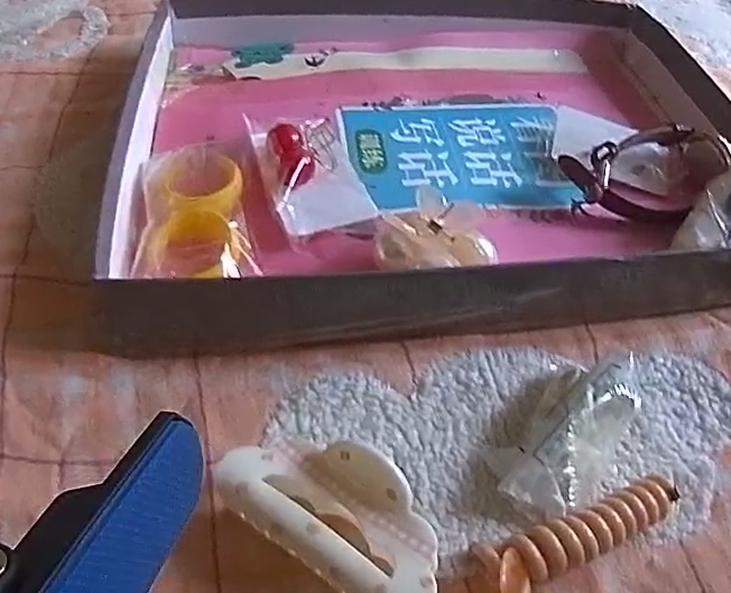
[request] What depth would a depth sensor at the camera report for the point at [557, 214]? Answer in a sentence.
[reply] From where the picture was taken, the point at [557, 214] is about 12.1 inches away.
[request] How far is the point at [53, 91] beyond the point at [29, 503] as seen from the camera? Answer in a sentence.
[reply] How much farther the point at [53, 91] is than the point at [29, 503] from the camera: 5.6 inches.
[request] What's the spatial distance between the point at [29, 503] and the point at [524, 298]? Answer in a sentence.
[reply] Measured in 3D, the distance from the point at [29, 503] to the point at [524, 298] is 7.5 inches.
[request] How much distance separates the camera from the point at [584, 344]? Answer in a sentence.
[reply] The camera's distance to the point at [584, 344] comes out to 10.5 inches.
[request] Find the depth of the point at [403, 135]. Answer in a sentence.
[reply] The camera's distance to the point at [403, 135] comes out to 13.1 inches.
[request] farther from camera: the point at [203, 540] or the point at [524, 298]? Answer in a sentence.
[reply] Seen from the camera, of the point at [203, 540] and the point at [524, 298] the further one is the point at [524, 298].
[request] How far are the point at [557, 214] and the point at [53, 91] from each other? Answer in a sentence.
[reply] Measured point to point, the point at [557, 214] and the point at [53, 91] are 11.0 inches apart.
